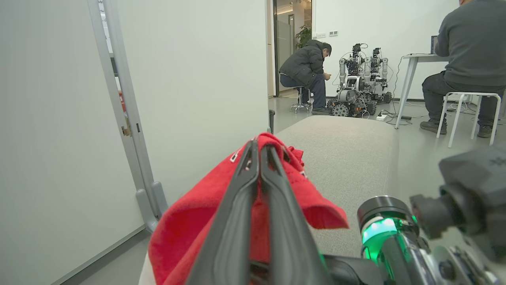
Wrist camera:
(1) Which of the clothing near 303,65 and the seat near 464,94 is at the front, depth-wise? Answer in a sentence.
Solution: Depth-wise, of the clothing near 303,65 and the seat near 464,94, the nearer is the seat.
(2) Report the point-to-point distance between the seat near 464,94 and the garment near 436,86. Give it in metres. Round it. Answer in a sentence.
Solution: The 3D distance between the seat near 464,94 and the garment near 436,86 comes to 0.4 m.
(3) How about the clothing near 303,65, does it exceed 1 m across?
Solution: No.
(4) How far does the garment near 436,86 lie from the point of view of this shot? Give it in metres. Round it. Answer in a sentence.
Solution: The camera's distance to the garment near 436,86 comes out to 1.8 m.
